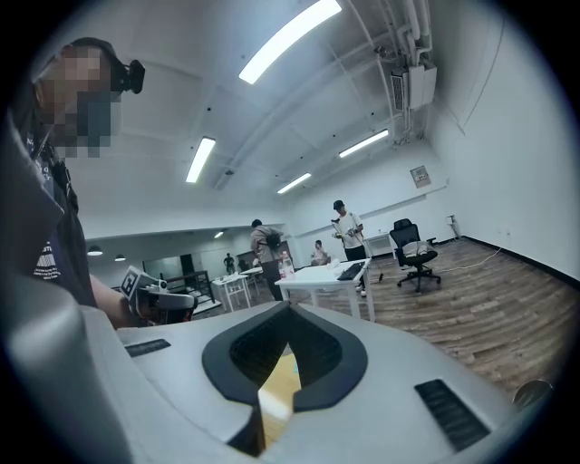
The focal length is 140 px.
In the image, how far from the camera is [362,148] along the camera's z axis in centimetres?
353.5

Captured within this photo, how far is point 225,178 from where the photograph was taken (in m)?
3.855

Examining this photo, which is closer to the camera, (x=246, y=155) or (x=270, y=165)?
(x=246, y=155)

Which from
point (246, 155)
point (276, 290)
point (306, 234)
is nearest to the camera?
point (276, 290)

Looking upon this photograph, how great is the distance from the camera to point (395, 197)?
11.742ft

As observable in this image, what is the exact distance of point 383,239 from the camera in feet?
13.028

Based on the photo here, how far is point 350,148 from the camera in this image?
284.3cm

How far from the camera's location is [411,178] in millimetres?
3172

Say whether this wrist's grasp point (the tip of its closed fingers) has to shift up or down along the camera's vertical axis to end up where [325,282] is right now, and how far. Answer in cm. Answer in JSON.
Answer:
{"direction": "down", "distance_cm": 38.0}

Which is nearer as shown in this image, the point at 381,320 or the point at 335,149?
the point at 381,320

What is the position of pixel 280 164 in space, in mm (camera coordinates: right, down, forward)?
(-259, -2096, 4028)

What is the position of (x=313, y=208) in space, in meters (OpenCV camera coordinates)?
(1.004, -0.930, 5.553)

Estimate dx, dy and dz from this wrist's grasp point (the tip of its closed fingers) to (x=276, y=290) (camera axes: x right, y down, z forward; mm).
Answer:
(-218, 1064, 2357)

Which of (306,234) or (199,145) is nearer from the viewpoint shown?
(199,145)

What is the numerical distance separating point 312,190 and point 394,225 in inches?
146.20

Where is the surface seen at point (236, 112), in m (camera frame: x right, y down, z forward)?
(-1.039, -2.342, 2.101)

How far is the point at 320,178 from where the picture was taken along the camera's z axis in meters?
4.886

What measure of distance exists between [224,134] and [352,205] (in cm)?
435.8

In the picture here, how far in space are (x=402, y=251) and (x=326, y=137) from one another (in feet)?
10.723

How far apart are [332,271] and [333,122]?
338.4cm

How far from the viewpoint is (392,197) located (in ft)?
11.909

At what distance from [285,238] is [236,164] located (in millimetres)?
4066

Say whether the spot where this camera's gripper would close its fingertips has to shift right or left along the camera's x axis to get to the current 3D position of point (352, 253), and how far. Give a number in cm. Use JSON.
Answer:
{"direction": "right", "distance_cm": 114.3}

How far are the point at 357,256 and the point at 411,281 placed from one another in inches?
44.38

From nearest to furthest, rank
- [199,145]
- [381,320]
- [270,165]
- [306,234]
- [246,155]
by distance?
[381,320] → [199,145] → [246,155] → [270,165] → [306,234]

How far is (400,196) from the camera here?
3481 millimetres

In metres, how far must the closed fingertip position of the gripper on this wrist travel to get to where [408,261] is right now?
2.547
